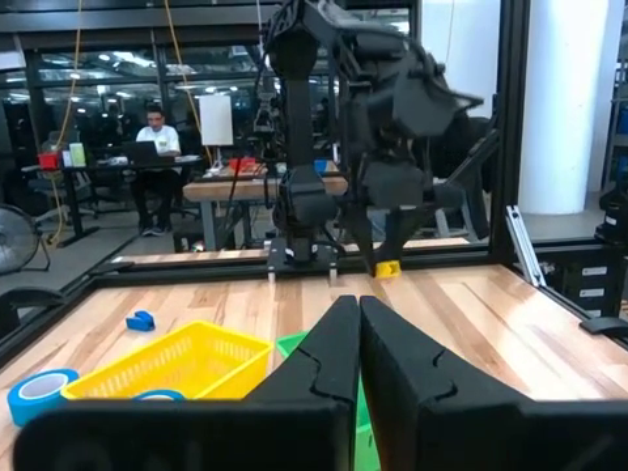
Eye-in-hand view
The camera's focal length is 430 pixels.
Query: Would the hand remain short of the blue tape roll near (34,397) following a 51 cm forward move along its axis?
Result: No.
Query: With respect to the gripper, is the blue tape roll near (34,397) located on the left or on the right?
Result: Left.
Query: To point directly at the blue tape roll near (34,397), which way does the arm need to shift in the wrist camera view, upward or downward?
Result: Down.
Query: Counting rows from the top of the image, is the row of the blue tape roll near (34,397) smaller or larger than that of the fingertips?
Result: Larger.
